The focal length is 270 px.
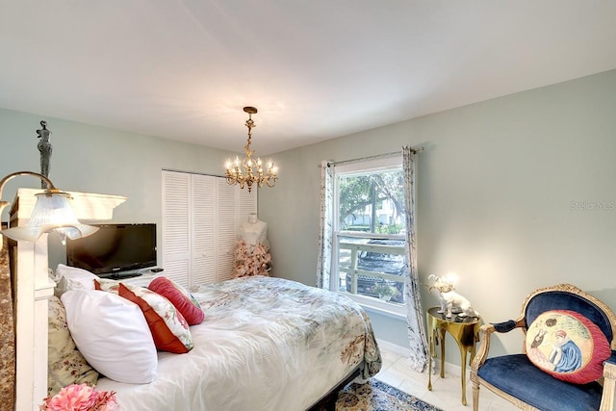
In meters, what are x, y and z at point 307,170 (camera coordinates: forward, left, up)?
(3.95, 0.01, 0.51)

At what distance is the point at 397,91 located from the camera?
2.30 m

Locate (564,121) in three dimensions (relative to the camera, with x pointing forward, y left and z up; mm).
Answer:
(2115, -2032, 663)

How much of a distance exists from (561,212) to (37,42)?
3.85 metres

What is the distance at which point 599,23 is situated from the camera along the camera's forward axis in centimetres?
149

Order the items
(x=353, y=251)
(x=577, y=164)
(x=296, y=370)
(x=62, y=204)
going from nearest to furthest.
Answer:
1. (x=62, y=204)
2. (x=296, y=370)
3. (x=577, y=164)
4. (x=353, y=251)

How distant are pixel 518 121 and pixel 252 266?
356cm

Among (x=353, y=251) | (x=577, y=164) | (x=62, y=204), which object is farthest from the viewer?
(x=353, y=251)

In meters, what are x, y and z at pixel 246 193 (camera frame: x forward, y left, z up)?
(4.62, 1.06, 0.20)

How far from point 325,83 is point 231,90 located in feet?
2.63

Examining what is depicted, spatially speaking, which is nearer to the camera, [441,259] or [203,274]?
[441,259]

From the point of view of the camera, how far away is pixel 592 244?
1.99m

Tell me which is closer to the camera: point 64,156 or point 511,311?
point 511,311

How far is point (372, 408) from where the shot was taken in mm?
2098

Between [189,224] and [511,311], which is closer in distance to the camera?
[511,311]

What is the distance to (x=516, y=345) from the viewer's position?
7.45 feet

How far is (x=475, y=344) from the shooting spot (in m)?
2.39

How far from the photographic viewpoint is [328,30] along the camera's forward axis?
61.2 inches

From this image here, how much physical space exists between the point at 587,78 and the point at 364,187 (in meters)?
2.12

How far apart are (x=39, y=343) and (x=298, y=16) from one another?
183cm

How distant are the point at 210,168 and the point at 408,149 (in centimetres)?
289

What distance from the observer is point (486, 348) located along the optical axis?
192 centimetres

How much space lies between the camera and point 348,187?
3602 millimetres
